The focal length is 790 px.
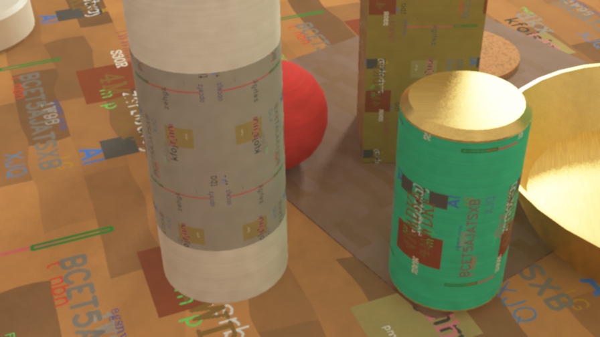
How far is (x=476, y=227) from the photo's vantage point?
0.407 metres

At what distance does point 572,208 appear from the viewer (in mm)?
514

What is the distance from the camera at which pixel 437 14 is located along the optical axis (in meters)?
0.499

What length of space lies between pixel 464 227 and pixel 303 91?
16.3 centimetres

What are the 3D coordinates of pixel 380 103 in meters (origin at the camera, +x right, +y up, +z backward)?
(0.055, 0.044, -0.537)

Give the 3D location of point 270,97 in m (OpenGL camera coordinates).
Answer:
(-0.015, 0.035, -0.398)

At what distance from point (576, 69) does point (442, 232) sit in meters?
0.239

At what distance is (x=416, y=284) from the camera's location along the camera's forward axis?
1.443 feet

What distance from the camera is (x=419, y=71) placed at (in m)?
0.522

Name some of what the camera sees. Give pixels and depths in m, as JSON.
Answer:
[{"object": "can", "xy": [456, 187], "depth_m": 0.392}]

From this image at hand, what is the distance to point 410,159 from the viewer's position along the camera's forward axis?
0.401 m

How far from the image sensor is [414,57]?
20.33 inches

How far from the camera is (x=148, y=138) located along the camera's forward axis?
411 millimetres

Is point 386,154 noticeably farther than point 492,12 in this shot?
No

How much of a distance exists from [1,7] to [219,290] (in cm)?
40.5

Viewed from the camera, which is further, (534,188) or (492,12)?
(492,12)

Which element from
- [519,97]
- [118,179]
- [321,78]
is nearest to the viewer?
[519,97]

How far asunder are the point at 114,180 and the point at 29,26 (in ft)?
0.859
